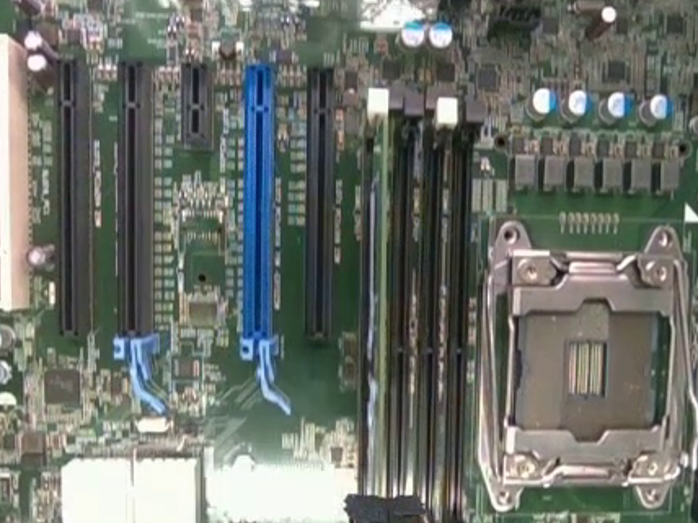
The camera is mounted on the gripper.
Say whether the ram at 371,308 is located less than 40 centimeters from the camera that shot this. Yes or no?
Yes.

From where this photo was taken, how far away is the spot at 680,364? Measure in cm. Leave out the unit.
22.8

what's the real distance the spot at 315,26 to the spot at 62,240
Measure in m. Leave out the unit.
0.111

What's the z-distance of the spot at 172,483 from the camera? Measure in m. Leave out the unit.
0.213

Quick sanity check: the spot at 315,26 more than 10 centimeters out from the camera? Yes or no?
Yes.

